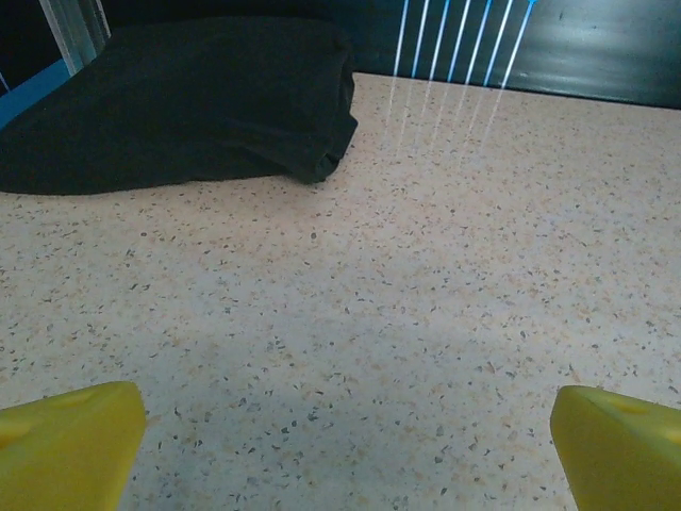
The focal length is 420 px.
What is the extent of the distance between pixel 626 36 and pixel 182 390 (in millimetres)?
462

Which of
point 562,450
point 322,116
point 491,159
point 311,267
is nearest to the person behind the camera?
point 562,450

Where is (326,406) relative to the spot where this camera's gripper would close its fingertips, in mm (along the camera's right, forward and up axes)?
(-7, 83, -30)

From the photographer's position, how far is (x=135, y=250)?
0.23 metres

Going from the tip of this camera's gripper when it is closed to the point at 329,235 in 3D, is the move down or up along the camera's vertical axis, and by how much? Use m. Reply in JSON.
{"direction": "up", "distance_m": 0.046}

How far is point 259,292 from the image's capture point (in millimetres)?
216

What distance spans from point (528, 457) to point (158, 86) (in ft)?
0.95

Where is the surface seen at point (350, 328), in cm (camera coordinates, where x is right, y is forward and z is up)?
(0.5, 20.5, -3.6)

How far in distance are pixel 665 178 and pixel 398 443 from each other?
30.7 cm

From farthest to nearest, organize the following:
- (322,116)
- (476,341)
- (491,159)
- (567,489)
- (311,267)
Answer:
(491,159)
(322,116)
(311,267)
(476,341)
(567,489)

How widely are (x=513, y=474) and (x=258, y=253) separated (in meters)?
0.16

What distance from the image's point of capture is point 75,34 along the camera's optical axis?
40.7cm

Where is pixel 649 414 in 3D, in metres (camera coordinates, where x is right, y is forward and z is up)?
(0.056, 0.075, -0.029)

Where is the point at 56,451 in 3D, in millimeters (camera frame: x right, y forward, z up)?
(-47, 68, -33)

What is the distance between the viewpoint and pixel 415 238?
0.25 meters

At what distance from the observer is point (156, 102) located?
26.3cm

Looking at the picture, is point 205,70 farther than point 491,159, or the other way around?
point 491,159

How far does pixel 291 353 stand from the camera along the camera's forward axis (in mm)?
193

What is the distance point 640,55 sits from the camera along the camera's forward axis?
38.4cm

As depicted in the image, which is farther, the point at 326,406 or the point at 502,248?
the point at 502,248

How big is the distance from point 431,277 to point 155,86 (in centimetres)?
21.1

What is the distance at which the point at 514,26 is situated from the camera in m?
0.38

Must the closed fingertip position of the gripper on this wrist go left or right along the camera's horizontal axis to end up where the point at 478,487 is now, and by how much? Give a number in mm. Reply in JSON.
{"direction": "right", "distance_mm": 52}

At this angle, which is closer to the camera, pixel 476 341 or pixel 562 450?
pixel 562 450

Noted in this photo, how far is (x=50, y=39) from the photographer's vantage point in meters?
0.40

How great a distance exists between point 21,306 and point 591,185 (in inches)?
14.39

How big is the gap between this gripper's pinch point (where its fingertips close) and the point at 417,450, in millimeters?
90
